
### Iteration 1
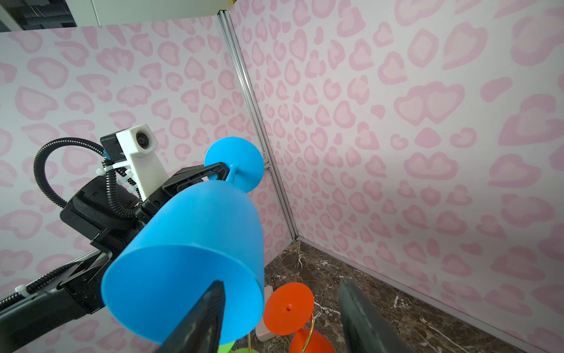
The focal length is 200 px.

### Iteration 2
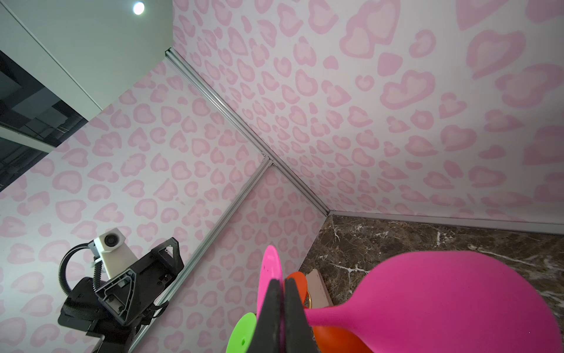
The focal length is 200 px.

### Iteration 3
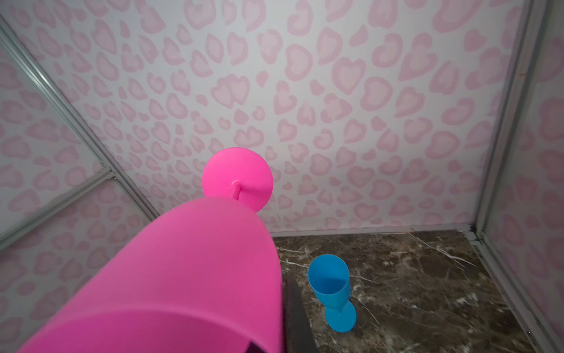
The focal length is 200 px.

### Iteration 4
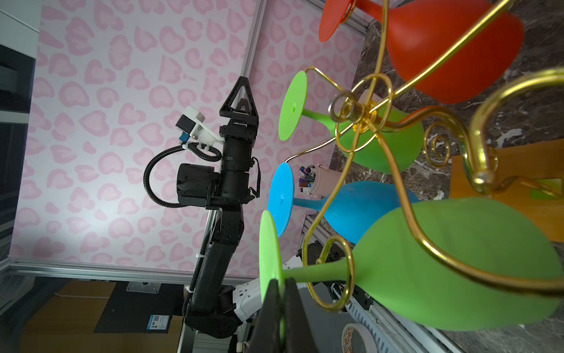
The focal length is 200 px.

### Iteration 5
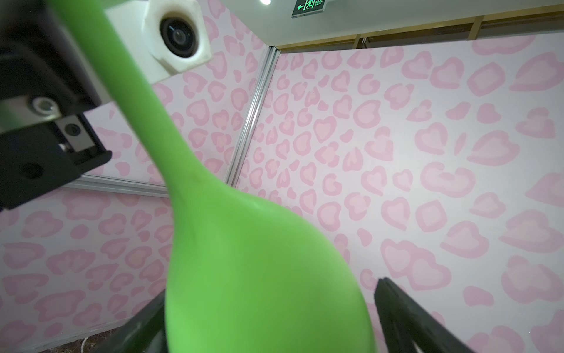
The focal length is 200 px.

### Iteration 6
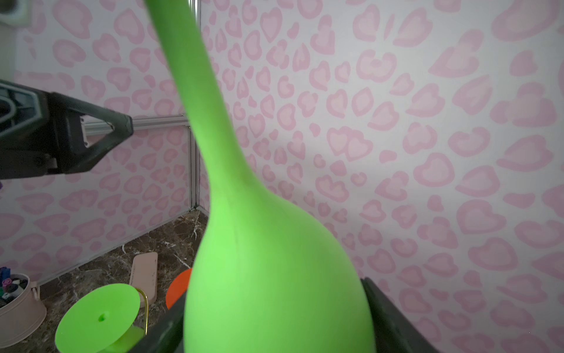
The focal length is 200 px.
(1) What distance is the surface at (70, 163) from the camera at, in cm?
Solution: 17.3
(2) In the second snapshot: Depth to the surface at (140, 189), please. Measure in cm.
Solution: 71.0
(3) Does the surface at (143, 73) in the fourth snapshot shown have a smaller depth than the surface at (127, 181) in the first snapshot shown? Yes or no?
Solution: No
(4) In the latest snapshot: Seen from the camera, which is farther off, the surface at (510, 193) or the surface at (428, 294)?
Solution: surface at (428, 294)
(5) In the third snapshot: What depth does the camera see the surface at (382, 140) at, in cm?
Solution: 51.1
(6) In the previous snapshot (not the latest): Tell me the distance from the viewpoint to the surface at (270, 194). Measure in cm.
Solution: 65.5
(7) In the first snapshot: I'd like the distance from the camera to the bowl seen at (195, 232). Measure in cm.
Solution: 10.2
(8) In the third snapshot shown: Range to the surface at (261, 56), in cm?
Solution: 47.9
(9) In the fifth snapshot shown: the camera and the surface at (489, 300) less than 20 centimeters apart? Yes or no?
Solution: No
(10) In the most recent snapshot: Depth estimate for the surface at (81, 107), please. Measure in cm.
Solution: 16.5
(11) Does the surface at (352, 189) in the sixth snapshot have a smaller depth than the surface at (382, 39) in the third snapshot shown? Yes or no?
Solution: No
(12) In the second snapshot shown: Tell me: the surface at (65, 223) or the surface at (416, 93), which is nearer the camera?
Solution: surface at (416, 93)
